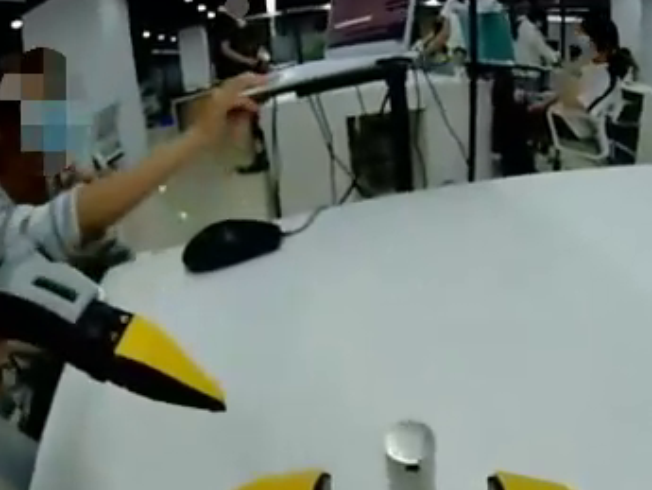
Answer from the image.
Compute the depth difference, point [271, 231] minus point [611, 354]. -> Depth-wise, point [271, 231] exceeds point [611, 354] by 8.1 inches.
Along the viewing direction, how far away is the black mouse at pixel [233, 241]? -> The black mouse at pixel [233, 241] has a depth from the camera of 15.8 inches.
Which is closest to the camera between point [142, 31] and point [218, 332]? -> In the depth comparison of point [142, 31] and point [218, 332], the closer one is point [218, 332].
